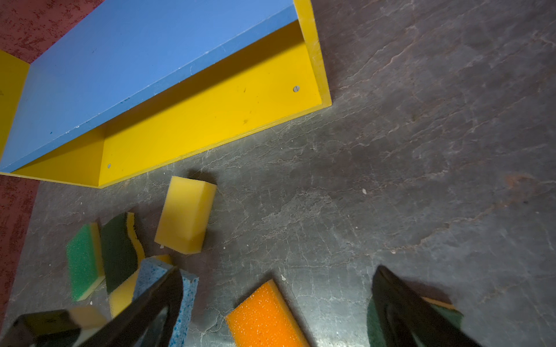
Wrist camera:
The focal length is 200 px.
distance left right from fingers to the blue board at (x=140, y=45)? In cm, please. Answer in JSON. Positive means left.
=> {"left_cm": 15}
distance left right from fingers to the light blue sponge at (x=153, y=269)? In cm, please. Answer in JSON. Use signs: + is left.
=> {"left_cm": 14}
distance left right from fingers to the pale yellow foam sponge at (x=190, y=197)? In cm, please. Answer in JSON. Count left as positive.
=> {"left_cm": 13}
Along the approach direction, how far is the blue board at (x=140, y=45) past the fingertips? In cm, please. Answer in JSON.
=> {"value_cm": 19}
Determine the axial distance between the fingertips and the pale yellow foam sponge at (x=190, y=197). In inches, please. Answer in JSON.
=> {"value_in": 7}
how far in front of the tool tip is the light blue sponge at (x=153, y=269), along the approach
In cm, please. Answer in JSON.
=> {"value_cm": 9}
